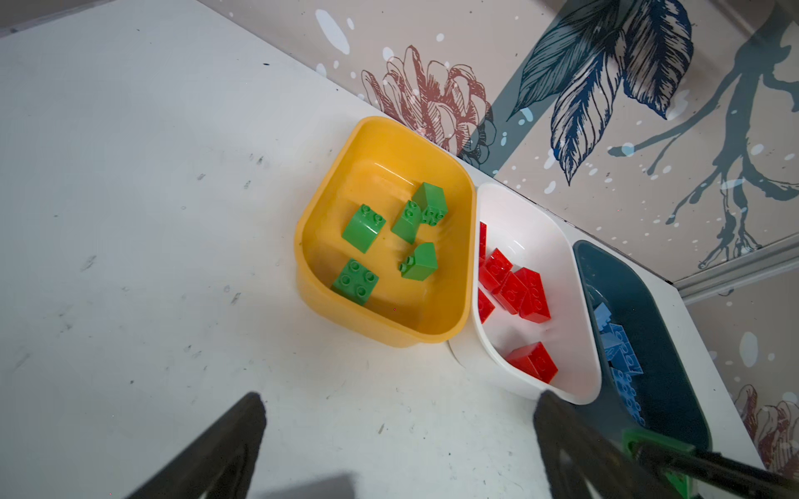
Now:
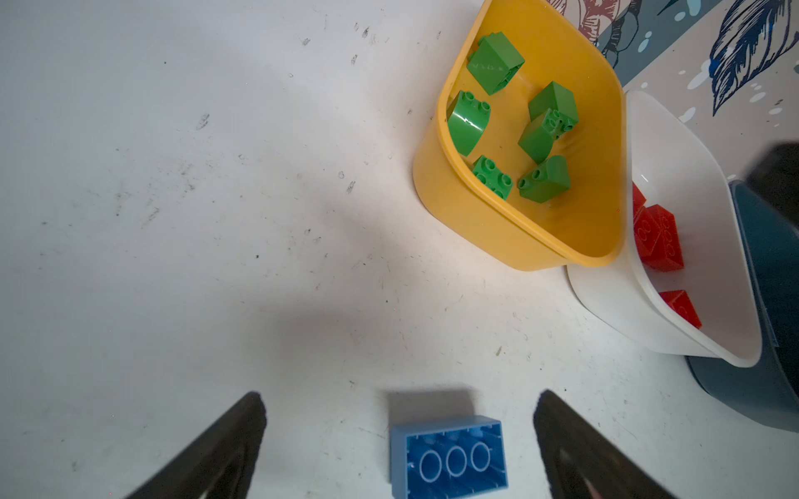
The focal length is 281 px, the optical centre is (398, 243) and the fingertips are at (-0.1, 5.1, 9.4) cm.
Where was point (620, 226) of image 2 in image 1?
[464, 306]
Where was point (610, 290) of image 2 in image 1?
[473, 355]
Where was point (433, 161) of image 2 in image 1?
[299, 274]
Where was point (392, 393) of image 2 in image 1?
[268, 494]
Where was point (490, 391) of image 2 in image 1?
[372, 471]
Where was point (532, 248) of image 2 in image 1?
[395, 333]
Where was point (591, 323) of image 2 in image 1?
[474, 383]
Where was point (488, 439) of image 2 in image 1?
out of view
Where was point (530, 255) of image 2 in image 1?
[397, 338]
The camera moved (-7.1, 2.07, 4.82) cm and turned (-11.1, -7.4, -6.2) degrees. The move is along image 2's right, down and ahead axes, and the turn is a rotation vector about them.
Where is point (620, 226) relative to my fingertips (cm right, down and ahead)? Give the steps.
In image 1: (464, 306)
Lens distortion: small
Corrected for the turn = (464, 306) rotated by (11.1, 7.4, 6.2) degrees = (497, 261)
Shift in x = 497 - 620 = -123 px
Pixels from centre = 497 - 398 = 99 px
Depth = (focal length × move right - pixels from centre × move ahead) / shift = (281 × (-7.1) - 99 × 4.82) / (-123) = (-1995.1 - 477.18) / (-123) = -2472.28 / (-123) = 20.1 cm
Right of the camera = (x - centre x) × depth / focal length = (620 - 398) × 20.1 / 281 = 15.9 cm
Down from the camera = (y - centre y) × depth / focal length = (226 - 243) × 20.1 / 281 = -1.2 cm
From the fingertips = (right, down, depth) - fingertips = (15.9, -1.2, 20.1) - (-0.1, 5.1, 9.4) = (16.0, -6.3, 10.7) cm
Between the fingers? no
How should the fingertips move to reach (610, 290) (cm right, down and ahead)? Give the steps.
In image 1: (473, 355)
Lens distortion: small
Corrected for the turn = (473, 355) rotated by (11.1, 7.4, 6.2) degrees = (498, 308)
Shift in x = 498 - 610 = -112 px
Pixels from centre = 498 - 398 = 100 px
Depth = (focal length × move right - pixels from centre × move ahead) / shift = (281 × (-7.1) - 100 × 4.82) / (-112) = (-1995.1 - 482) / (-112) = -2477.1 / (-112) = 22.1 cm
Right of the camera ≈ 16.8 cm
Down from the camera ≈ 3.5 cm
From the fingertips = (right, down, depth) - fingertips = (16.8, 3.5, 22.1) - (-0.1, 5.1, 9.4) = (16.9, -1.6, 12.7) cm
Between the fingers? no
